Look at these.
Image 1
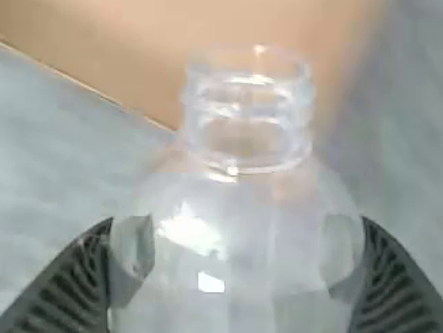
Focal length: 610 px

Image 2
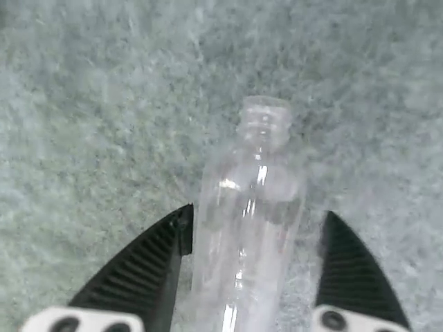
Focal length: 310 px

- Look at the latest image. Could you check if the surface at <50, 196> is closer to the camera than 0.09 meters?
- Nope.
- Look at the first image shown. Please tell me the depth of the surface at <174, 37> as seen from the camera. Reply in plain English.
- From where the picture was taken, the surface at <174, 37> is about 0.244 meters away.
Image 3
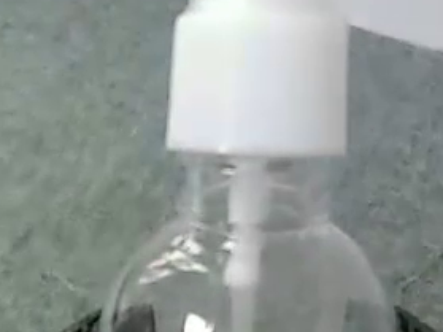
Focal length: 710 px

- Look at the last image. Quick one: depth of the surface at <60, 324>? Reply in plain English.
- From where the picture was taken, the surface at <60, 324> is about 0.337 meters away.
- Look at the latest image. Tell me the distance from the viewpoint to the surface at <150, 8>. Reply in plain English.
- The distance between the lens and the surface at <150, 8> is 0.520 meters.
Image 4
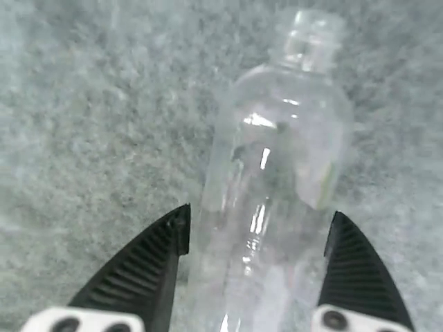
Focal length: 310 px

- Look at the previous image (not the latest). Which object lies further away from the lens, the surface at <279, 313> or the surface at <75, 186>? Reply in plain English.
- As for the surface at <279, 313> and the surface at <75, 186>, the farther away is the surface at <75, 186>.
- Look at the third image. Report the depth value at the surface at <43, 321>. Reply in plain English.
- The camera is separated from the surface at <43, 321> by 0.339 meters.
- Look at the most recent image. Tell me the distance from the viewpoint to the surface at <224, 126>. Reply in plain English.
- The surface at <224, 126> has a depth from the camera of 0.118 meters.
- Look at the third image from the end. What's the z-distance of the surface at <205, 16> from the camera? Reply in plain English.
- The distance between the camera and the surface at <205, 16> comes out to 0.119 meters.
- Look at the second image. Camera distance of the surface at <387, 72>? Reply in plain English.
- The range from the camera to the surface at <387, 72> is 0.126 meters.
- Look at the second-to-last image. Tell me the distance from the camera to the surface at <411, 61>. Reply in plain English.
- In camera coordinates, the surface at <411, 61> has a depth of 0.451 meters.
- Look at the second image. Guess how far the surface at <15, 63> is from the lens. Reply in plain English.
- The estimated depth of the surface at <15, 63> from the camera is 0.128 meters.
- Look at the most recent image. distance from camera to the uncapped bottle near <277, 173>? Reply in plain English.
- From the lens, the uncapped bottle near <277, 173> is about 0.127 meters away.
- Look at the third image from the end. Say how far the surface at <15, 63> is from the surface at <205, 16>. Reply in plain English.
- The estimated distance from the surface at <205, 16> to the surface at <15, 63> is 0.081 meters.
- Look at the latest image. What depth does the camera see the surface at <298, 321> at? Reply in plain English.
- The image puts the surface at <298, 321> at a depth of 0.161 meters.
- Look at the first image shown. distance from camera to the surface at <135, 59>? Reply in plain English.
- From the look of it, the surface at <135, 59> is 0.242 meters from the camera.
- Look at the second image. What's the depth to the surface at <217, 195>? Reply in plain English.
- Relative to the camera, the surface at <217, 195> sits at a depth of 0.148 meters.
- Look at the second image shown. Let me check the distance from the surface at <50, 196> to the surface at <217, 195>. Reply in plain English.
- The 3D distance between the surface at <50, 196> and the surface at <217, 195> comes to 0.081 meters.
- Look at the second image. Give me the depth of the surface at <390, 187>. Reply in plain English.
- From the lens, the surface at <390, 187> is about 0.147 meters away.
